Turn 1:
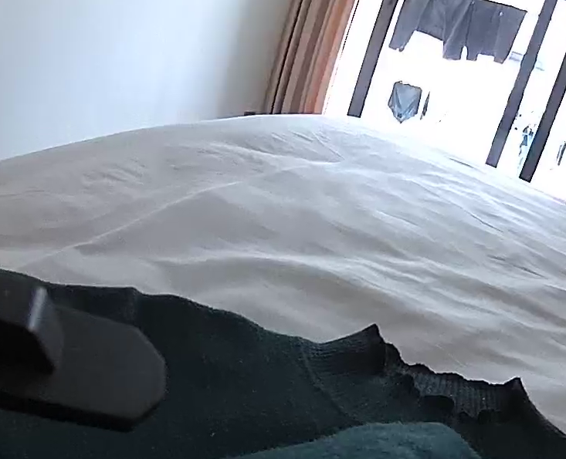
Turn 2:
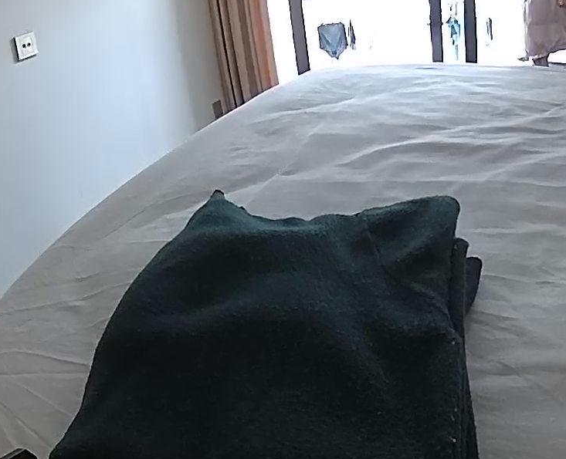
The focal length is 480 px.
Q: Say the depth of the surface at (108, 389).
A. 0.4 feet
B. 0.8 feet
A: B
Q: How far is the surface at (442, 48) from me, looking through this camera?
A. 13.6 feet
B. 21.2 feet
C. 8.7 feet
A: C
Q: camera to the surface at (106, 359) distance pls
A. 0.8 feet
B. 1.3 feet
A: A
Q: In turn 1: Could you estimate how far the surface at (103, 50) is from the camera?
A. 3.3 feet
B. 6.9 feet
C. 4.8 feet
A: C
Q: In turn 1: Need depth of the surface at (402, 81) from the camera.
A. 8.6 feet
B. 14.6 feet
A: A
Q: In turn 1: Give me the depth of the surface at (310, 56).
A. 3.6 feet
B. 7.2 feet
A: B
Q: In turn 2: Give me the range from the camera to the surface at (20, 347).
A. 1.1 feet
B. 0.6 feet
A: A
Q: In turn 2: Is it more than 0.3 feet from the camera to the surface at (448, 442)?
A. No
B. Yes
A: B
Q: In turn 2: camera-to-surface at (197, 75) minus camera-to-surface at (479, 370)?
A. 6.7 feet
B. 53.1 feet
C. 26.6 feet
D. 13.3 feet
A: A
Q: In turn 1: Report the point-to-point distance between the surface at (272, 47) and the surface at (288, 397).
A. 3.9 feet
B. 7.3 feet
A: B
